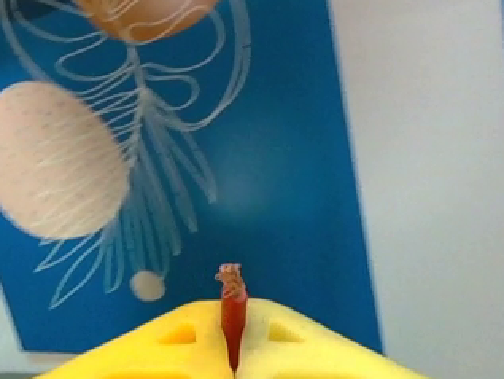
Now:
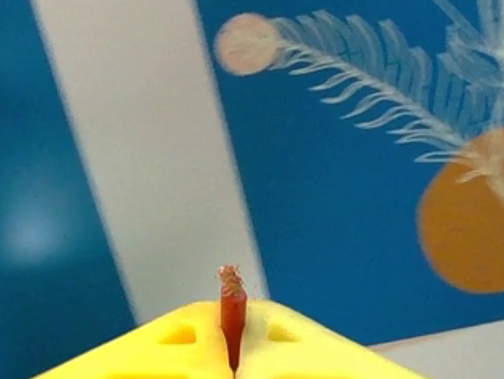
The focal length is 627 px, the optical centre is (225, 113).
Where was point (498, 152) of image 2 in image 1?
out of view
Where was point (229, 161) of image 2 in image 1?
out of view
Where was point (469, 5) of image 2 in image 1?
out of view
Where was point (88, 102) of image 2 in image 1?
[361, 64]
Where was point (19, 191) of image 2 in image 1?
[275, 148]
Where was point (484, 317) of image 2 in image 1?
out of view
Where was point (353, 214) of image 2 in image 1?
out of view
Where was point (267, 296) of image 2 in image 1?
out of view
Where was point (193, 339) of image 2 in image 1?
on the gripper
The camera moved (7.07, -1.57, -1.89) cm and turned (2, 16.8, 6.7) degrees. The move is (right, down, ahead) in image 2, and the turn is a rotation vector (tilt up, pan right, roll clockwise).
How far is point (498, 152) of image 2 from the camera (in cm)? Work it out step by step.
Match in image 1: out of view, so can't triangulate
Estimated depth ≈ 52.9 cm
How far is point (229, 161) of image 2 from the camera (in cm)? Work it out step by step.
Match in image 1: out of view, so can't triangulate
Estimated depth ≈ 53.5 cm
